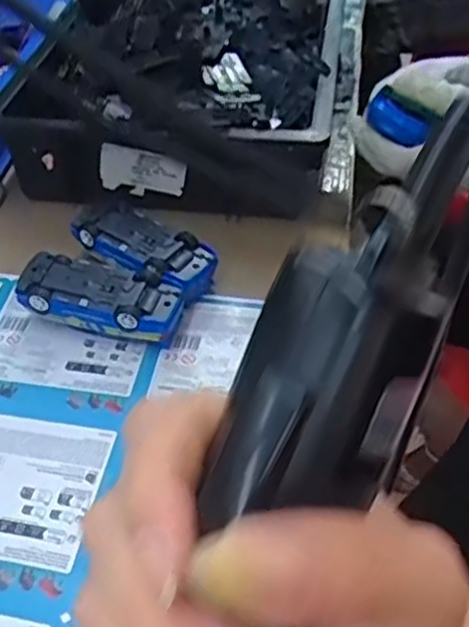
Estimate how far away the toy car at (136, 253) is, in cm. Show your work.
Opposite edges: (81, 211), (212, 283)
Real size ≈ 12.8 cm
Size in the image = √((212 − 81)² + (283 − 211)²) = 149 px
Focal length ≈ 710 px
Depth = focal length × real size ÷ size in the image = 710 × 12.8 ÷ 149 = 61.0 cm
